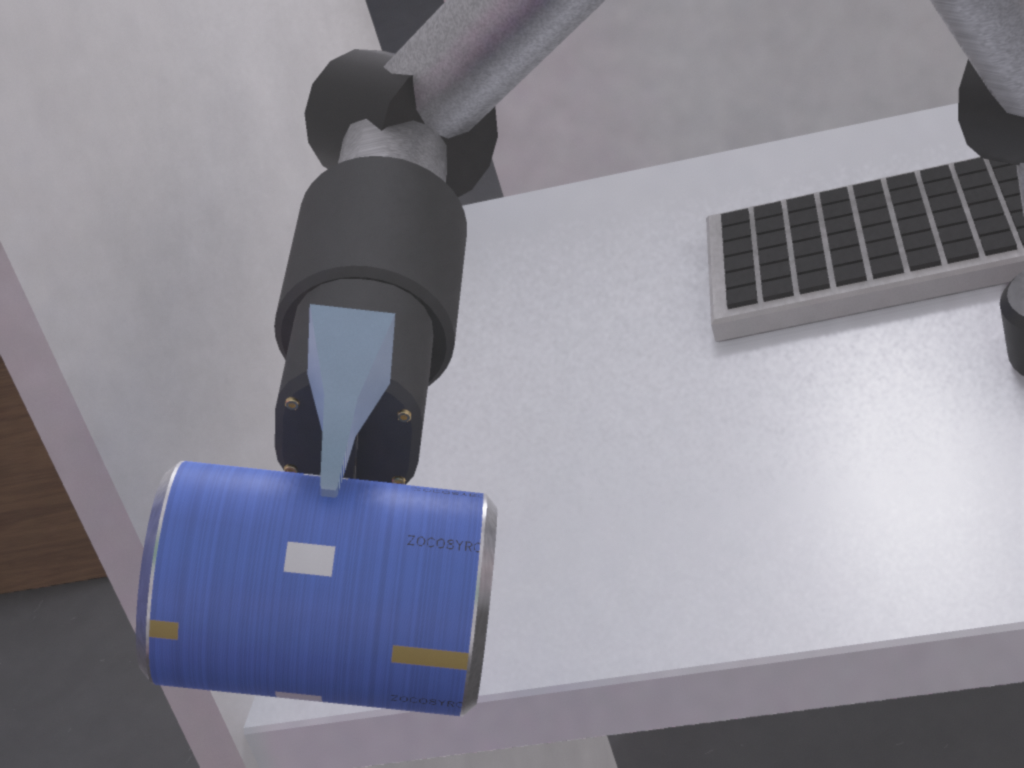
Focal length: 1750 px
Ranking pixel <862, 274> and the can at pixel <316, 589> by depth, the farther comes out as pixel <862, 274>.
From the viewpoint of this photo, pixel <84, 645> is 82.3 in away.
The camera depth at pixel <471, 604> is 21.6 in.
Checking pixel <449, 162> against pixel <275, 144>, the one with less depth is pixel <449, 162>.
Judging by eye, pixel <2, 437> is 83.1 in from the camera.
